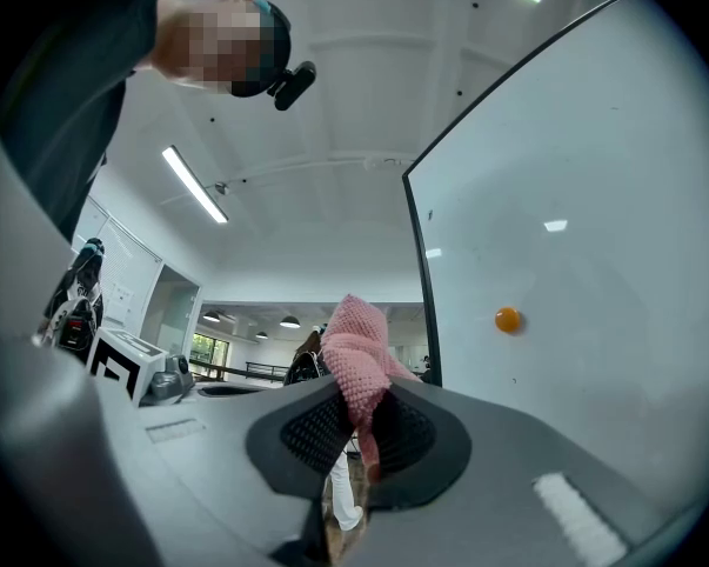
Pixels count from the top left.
1. In the actual world, point 322,227 is how far from point 448,240 (meters)? Leave out the unit.
3.20
2. How far back from point 448,240 is point 395,184 along the optical axis (meters)? Leave out the unit.
2.08
3. Depth check: is point 487,353 in front of point 322,227 from the camera's point of view?
Yes.
4. Can you measure point 395,184 to point 228,172 (meters)? Leave out the unit.
2.49
5. How far does the camera sit from point 513,277 (meters)? Leave out the unit.
0.18
6. How far is point 335,297 from where the picture was taken (meters)? Leave out the unit.
2.65
